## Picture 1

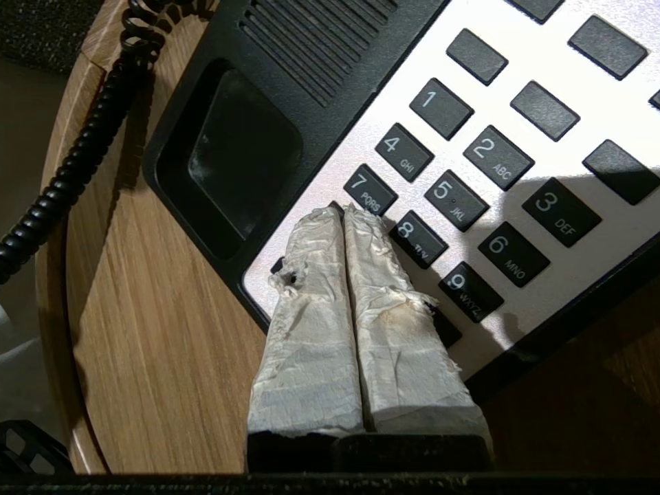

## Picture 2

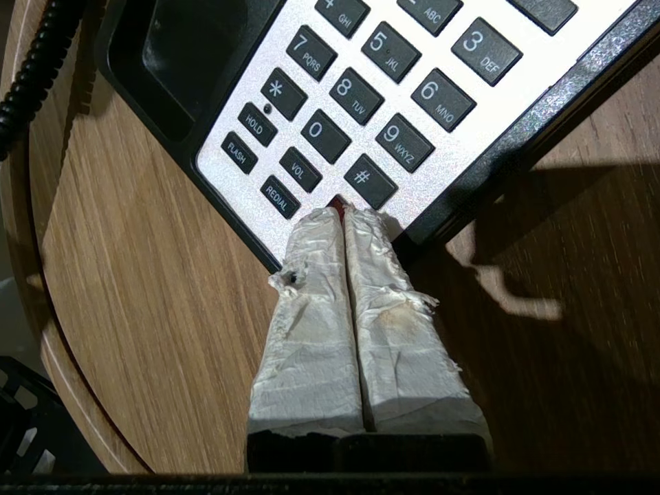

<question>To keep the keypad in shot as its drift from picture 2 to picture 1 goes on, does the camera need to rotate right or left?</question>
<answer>right</answer>
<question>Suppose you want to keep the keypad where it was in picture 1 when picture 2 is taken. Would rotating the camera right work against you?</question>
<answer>yes</answer>
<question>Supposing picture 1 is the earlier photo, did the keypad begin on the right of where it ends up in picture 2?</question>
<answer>yes</answer>
